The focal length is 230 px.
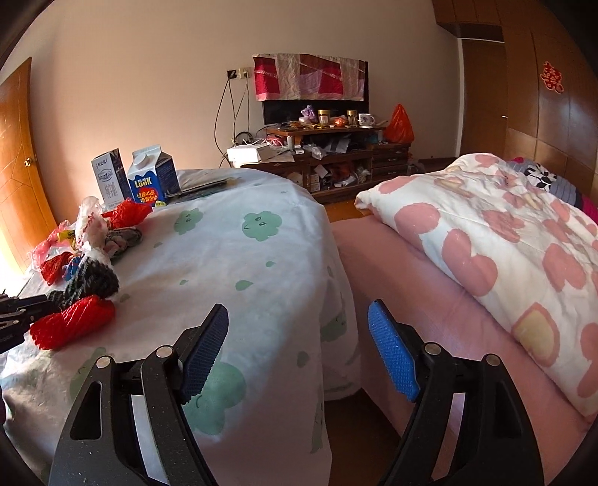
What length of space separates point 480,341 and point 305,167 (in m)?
1.405

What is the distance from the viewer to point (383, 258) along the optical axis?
432mm

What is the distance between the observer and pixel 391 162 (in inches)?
68.87

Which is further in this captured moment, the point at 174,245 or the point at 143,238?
the point at 143,238

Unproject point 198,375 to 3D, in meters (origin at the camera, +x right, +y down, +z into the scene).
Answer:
(-0.036, 0.049, 0.071)

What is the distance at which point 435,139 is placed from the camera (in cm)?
240.5

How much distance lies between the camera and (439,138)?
242.5cm

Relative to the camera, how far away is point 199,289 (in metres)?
0.180

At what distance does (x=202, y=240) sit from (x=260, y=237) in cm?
7.1

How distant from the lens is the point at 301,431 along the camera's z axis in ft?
0.360

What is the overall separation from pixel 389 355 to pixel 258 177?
370 mm

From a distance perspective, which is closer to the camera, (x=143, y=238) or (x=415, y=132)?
(x=143, y=238)

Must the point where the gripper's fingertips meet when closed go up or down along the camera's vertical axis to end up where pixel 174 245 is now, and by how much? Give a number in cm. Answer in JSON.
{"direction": "up", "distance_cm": 3.7}

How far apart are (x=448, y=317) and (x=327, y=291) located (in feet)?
0.817

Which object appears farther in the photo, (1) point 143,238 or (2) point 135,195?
(2) point 135,195

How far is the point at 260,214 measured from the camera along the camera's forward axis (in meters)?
0.275

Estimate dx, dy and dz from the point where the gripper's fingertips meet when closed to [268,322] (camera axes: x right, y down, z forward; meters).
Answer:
(-0.020, 0.015, 0.019)

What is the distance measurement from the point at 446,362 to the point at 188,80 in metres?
1.866

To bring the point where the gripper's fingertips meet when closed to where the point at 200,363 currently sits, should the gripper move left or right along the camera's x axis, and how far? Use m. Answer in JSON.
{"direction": "left", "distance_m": 0.038}

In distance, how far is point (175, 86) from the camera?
1190mm

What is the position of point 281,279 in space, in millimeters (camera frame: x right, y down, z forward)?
(-11, 27, 181)

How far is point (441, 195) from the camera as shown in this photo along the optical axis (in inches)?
15.51

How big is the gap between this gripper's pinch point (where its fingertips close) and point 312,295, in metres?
0.042

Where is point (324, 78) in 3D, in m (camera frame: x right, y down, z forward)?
(0.223, -1.274, 1.415)

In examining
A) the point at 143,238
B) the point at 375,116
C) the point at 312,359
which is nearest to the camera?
the point at 312,359

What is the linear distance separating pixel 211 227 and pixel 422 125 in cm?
288.1

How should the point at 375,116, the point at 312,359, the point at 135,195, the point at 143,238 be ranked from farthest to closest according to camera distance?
the point at 375,116 → the point at 135,195 → the point at 143,238 → the point at 312,359
